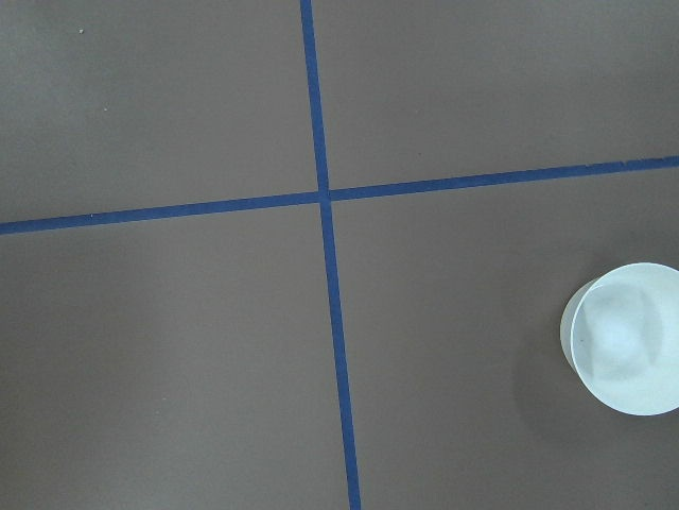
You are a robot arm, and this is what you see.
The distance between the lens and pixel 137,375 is 42.9 centimetres.
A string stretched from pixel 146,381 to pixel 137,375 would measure 1.0 centimetres.
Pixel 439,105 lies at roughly 43.7 centimetres from the camera.
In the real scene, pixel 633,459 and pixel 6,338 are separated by 55.9 centimetres, point to point.
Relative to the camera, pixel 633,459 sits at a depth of 43.1 centimetres.
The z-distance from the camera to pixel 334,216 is 43.4 centimetres.
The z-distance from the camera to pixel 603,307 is 43.1 centimetres.
